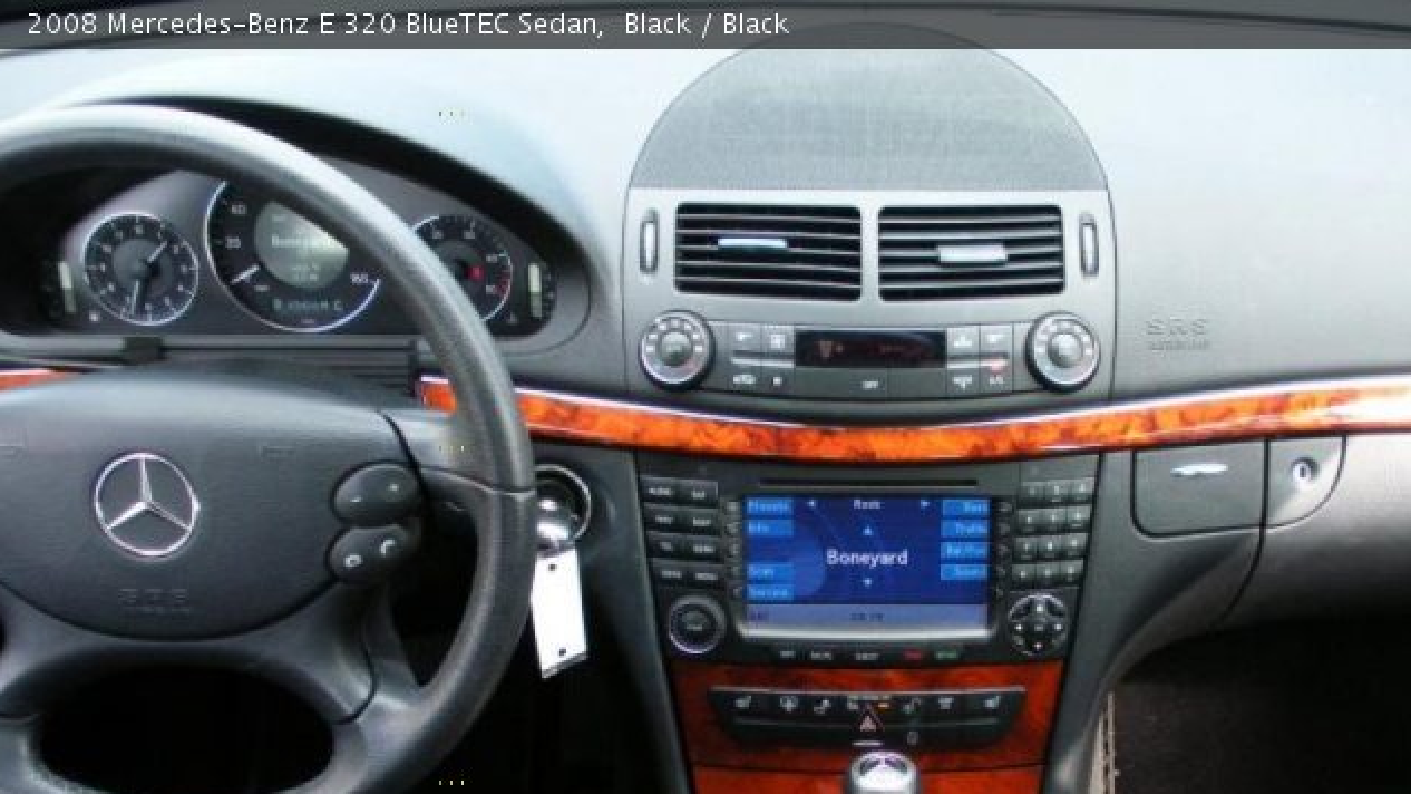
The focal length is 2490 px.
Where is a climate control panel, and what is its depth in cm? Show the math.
Position in the image: (870, 360)
Opposite edges: (638, 355), (1097, 360)
Size in the image = √((1097 - 638)² + (360 - 355)²) = 459 px
Actual size ≈ 25.7 cm
Depth = focal length × actual size / size in the image = 2490 × 25.7 / 459 = 139.4 cm
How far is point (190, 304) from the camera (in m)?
1.415
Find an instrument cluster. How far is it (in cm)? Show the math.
Position in the image: (273, 262)
Opposite edges: (45, 262), (549, 266)
Size in the image = √((549 - 45)² + (266 - 262)²) = 504 px
Actual size ≈ 28.5 cm
Depth = focal length × actual size / size in the image = 2490 × 28.5 / 504 = 140.8 cm
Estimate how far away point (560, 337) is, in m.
1.417
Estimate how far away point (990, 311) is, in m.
1.393
